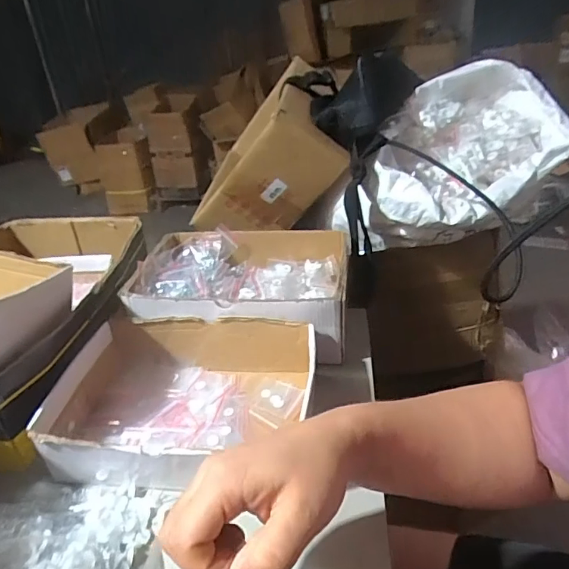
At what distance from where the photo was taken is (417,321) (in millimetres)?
737

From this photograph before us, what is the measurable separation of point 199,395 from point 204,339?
6.3cm

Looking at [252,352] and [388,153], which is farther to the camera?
[388,153]

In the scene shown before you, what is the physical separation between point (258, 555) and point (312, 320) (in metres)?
0.285

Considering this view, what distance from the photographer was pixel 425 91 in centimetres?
69.4

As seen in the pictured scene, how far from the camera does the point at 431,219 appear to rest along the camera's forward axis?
576 millimetres

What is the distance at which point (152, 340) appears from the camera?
535 mm

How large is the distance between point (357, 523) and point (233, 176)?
45.9 cm

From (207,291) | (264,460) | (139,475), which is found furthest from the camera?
(207,291)

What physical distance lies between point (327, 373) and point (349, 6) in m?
2.492

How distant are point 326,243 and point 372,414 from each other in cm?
34.2

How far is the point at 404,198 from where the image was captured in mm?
578

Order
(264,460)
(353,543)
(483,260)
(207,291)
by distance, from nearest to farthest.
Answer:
(264,460), (353,543), (207,291), (483,260)

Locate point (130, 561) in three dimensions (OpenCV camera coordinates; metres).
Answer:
(-0.118, 0.212, 0.365)

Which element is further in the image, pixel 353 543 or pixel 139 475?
pixel 139 475

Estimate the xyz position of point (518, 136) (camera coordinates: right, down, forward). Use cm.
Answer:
(32.0, -20.2, 65.4)

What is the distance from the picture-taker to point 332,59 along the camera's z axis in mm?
2624

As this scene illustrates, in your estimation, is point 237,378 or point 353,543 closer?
point 353,543

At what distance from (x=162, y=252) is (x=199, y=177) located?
2.015m

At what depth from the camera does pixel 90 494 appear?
0.413 m

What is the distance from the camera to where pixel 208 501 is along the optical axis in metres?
0.249

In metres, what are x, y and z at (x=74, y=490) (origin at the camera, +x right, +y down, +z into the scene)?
(-0.185, 0.181, 0.416)

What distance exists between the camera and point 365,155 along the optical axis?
59.3 centimetres
